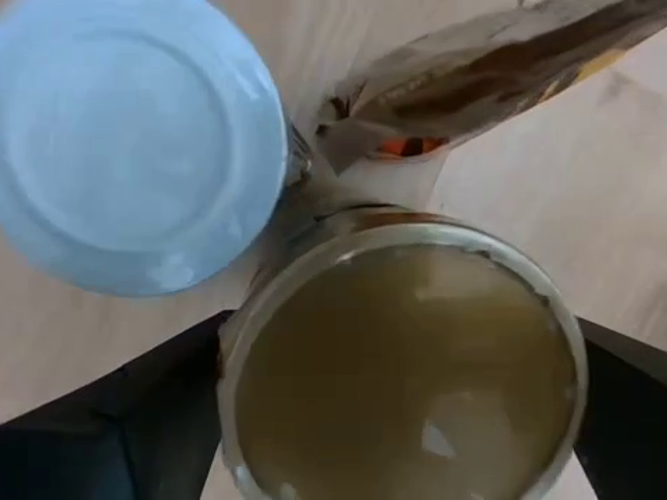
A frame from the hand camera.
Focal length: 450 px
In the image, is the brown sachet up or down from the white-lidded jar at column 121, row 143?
Up

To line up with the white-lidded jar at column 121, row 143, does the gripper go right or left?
Left

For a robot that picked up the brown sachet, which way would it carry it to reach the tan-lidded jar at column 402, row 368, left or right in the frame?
Left

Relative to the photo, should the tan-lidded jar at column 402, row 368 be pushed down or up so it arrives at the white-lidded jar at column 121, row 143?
Up

